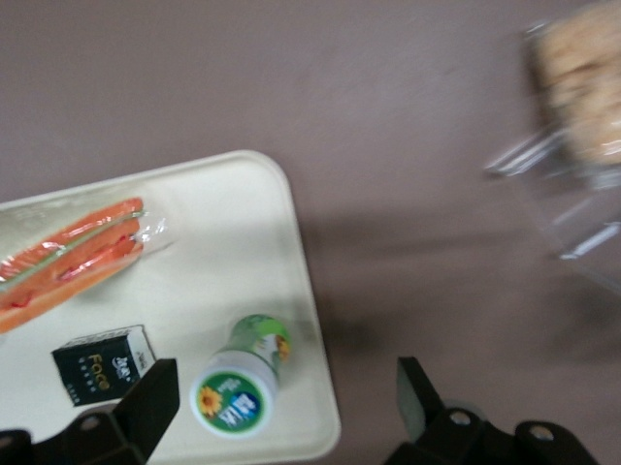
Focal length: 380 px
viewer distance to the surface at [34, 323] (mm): 333
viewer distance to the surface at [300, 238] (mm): 295
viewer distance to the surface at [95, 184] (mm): 299
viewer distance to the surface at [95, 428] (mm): 94
